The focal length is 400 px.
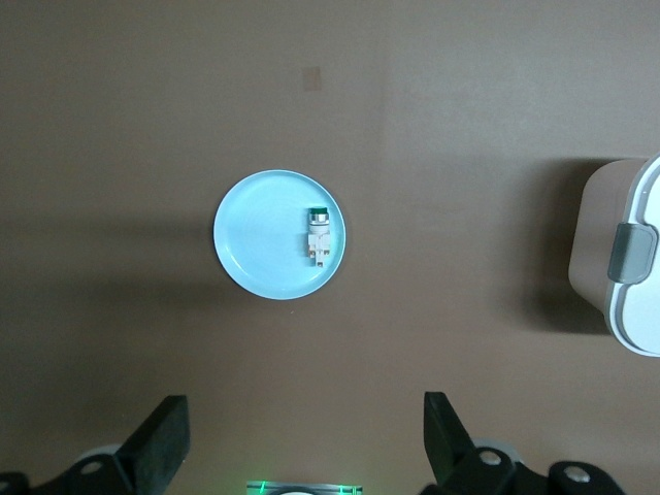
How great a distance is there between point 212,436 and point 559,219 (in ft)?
2.090

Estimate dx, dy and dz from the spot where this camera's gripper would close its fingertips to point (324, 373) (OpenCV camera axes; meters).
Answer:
(-0.004, 0.130, 0.464)

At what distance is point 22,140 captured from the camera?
555 millimetres

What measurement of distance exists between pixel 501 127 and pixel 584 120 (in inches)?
4.36

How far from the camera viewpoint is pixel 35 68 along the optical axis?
0.533 m

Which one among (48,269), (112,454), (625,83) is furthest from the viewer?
(48,269)

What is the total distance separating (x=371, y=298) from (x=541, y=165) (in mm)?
302

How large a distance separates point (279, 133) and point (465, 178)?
0.264 m

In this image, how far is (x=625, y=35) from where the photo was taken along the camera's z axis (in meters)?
0.509

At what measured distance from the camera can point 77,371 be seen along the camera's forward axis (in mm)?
636

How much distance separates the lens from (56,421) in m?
0.658

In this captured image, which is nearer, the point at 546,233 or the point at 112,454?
the point at 112,454

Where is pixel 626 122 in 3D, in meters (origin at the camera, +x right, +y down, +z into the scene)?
(0.394, -0.174, 0.533)

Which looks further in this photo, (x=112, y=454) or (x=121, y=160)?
(x=121, y=160)

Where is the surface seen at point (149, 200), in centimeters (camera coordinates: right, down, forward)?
(-26.5, -7.3, 57.1)

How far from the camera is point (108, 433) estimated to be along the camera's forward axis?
662 millimetres

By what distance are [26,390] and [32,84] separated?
475 millimetres

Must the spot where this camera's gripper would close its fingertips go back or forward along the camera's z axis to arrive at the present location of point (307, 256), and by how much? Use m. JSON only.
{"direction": "forward", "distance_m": 0.416}

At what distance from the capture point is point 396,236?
57.5 cm

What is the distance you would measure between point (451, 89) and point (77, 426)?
2.571ft

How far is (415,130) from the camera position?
541 millimetres

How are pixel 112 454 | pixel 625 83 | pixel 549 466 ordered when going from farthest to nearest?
pixel 549 466, pixel 625 83, pixel 112 454

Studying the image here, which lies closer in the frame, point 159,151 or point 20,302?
point 159,151

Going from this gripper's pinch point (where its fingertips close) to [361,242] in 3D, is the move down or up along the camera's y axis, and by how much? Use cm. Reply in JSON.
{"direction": "up", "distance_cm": 7.5}

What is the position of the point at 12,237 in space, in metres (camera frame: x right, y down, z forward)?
(-0.475, -0.021, 0.587)

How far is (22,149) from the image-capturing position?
557 mm

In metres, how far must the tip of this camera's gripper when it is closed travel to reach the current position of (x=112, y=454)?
0.074
